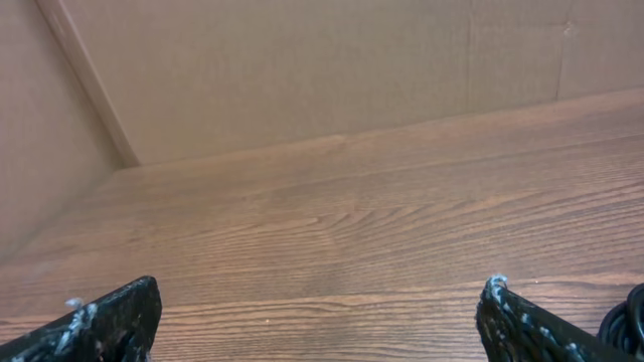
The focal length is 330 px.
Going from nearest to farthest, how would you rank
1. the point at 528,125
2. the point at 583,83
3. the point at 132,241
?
the point at 132,241, the point at 528,125, the point at 583,83

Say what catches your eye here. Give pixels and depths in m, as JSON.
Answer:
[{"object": "coil", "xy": [627, 322], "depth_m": 0.211}]

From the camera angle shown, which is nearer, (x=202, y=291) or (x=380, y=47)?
(x=202, y=291)

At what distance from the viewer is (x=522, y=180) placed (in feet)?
1.275

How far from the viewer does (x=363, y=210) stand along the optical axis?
0.403 m

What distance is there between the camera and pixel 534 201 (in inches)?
13.87

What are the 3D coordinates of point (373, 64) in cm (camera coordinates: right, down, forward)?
(8.7, -20.0, 55.8)

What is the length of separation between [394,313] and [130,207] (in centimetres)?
47.2

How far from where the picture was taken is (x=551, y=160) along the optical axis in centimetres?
41.0

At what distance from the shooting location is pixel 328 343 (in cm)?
26.2

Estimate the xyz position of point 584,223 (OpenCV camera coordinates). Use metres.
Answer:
(0.252, 0.040, 0.312)

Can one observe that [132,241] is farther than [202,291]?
Yes

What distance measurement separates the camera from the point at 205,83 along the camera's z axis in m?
0.601

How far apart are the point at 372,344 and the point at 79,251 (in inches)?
17.09

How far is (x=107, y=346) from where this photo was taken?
73 millimetres

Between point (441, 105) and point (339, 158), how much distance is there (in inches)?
8.36

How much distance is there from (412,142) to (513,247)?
0.856ft

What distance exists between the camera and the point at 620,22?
496 millimetres
